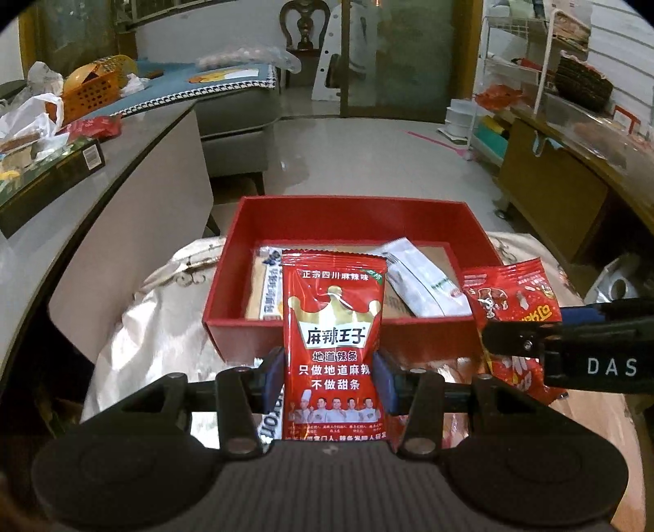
Between the spot at pixel (x=333, y=385) and the spot at pixel (x=239, y=125), the one closer to the camera is the spot at pixel (x=333, y=385).
From where the picture was taken, the spot at pixel (x=214, y=306) is about 0.239m away.
The depth at the spot at pixel (x=337, y=35) is 1.516m.
Along the camera's viewing axis, the spot at pixel (x=338, y=372) is 0.148m out.
From where the picture was taken, the spot at pixel (x=403, y=172) is about 1.140m away.
